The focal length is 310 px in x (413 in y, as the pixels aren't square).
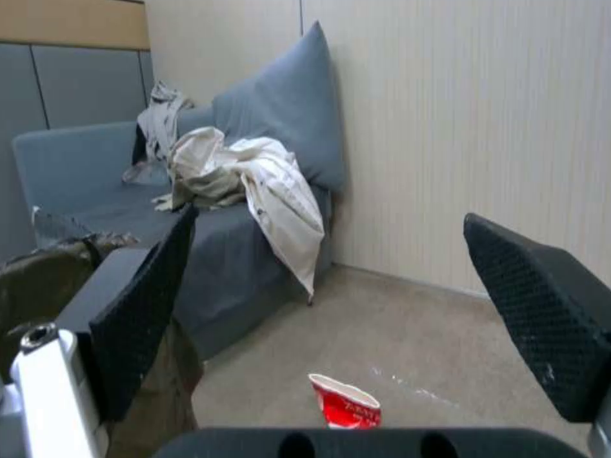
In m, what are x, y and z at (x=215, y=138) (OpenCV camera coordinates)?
(-0.341, -0.257, 1.201)

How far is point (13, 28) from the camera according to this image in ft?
4.968

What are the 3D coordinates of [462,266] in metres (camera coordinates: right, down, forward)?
(0.499, 0.089, 1.000)

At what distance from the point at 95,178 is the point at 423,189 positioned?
1.626 meters

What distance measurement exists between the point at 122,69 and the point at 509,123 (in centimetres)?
196.6

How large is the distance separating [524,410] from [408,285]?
0.500 meters

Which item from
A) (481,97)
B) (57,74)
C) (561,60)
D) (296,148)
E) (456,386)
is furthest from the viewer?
(57,74)

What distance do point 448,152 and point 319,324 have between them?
56.0 cm

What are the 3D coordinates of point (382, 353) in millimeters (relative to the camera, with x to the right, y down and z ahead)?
(200, 244, 818)

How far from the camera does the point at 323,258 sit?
1.239m

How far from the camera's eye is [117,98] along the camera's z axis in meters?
1.842

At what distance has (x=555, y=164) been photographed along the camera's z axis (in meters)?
0.812

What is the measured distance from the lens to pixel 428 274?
3.527 feet

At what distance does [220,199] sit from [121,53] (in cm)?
133.8

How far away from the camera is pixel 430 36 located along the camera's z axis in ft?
3.078

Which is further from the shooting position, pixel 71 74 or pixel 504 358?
pixel 71 74

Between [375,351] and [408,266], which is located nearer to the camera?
[375,351]

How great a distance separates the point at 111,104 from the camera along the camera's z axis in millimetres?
1820

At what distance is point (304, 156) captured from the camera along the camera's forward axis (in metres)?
1.099

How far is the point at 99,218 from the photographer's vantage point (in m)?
1.048

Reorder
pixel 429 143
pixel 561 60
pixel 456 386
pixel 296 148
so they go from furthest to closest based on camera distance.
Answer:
pixel 296 148 > pixel 429 143 > pixel 561 60 > pixel 456 386

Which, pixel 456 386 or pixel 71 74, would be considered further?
pixel 71 74

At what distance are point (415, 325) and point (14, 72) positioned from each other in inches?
78.41
